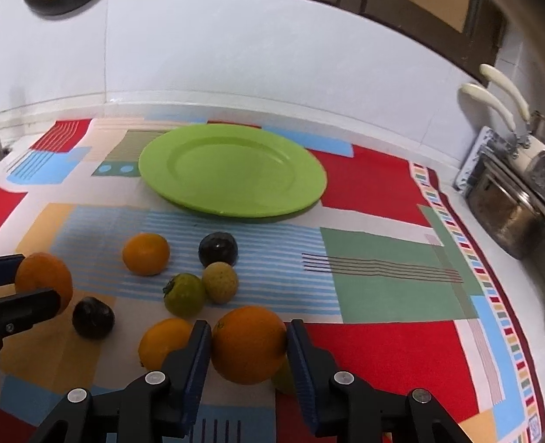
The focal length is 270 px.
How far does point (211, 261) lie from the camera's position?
0.191 meters

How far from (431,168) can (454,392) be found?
1.474ft

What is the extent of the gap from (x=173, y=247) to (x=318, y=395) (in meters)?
0.176

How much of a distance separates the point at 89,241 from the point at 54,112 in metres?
0.359

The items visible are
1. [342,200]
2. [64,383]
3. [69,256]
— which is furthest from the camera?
[342,200]

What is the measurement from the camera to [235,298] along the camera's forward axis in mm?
186

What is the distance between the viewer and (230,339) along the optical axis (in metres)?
0.108

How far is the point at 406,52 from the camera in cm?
35.1

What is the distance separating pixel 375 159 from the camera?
1.442ft

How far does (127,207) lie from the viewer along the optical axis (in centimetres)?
23.6

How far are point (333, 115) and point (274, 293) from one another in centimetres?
35.1

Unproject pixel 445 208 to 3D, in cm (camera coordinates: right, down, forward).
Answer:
(30.3, -3.2, 40.2)

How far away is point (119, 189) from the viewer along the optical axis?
0.839 ft

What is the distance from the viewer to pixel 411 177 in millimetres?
441

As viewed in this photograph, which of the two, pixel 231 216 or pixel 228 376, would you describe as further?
pixel 231 216

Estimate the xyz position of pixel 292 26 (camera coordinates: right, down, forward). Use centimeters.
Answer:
(3.8, -29.9, 33.1)

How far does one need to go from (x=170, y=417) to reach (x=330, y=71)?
0.459 meters

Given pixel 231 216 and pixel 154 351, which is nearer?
pixel 154 351

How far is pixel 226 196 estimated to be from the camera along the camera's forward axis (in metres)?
0.269

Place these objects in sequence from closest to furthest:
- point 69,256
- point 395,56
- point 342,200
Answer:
point 69,256 < point 342,200 < point 395,56

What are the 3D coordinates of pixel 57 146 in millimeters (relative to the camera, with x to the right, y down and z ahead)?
(-329, -132, 309)

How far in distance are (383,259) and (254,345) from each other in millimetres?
192

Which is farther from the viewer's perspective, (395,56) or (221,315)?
(395,56)
